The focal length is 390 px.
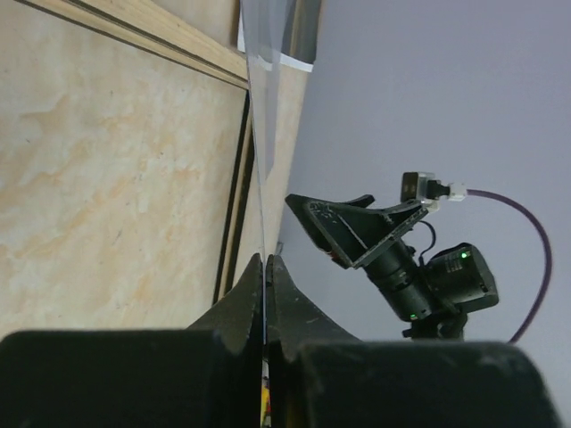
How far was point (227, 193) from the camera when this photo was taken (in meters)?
0.43

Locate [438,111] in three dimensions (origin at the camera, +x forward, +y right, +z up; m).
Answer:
(0.778, 0.303, 0.205)

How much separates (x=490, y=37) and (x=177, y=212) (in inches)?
27.80

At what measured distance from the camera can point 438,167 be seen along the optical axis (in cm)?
80.4

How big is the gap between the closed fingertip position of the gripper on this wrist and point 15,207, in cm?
10.8

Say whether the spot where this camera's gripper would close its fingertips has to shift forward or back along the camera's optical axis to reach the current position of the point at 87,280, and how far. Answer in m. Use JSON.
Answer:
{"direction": "forward", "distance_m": 0.065}

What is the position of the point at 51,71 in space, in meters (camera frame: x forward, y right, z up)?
(0.156, -0.099, 0.060)

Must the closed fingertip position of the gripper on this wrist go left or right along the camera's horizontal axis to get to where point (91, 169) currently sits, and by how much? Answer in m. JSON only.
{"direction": "left", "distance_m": 0.094}

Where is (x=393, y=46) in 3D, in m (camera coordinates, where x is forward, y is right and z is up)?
(0.765, 0.210, 0.329)

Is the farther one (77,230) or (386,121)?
(386,121)

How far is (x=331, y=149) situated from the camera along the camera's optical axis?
84.0 cm

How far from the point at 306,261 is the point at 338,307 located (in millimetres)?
134

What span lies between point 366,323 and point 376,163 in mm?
378

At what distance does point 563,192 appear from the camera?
0.77 meters

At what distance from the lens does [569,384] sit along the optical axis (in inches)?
33.73

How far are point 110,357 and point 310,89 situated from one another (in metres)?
0.83

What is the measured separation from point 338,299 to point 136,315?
0.70 meters

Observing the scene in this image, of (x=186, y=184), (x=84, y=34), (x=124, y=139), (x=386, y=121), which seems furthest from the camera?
(x=386, y=121)

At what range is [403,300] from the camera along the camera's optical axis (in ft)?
1.53

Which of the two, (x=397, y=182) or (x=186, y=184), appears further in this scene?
(x=397, y=182)

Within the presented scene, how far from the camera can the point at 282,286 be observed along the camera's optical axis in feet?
0.35

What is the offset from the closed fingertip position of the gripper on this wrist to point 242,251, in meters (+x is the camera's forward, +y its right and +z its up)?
(0.390, -0.054, -0.034)

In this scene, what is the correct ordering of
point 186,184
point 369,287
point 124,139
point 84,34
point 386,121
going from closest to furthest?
1. point 84,34
2. point 124,139
3. point 186,184
4. point 386,121
5. point 369,287

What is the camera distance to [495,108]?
75.7 centimetres

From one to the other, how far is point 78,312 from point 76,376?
212mm

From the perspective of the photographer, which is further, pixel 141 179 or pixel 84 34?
pixel 141 179

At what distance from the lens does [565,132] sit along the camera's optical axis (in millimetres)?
742
